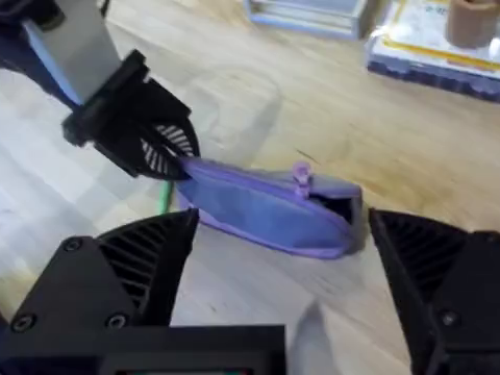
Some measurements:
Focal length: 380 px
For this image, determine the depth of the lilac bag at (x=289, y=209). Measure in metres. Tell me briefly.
The lilac bag at (x=289, y=209) sits 0.36 m from the camera.
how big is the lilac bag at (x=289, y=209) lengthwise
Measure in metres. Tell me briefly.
Measured end to end, the lilac bag at (x=289, y=209) is approximately 0.21 m.
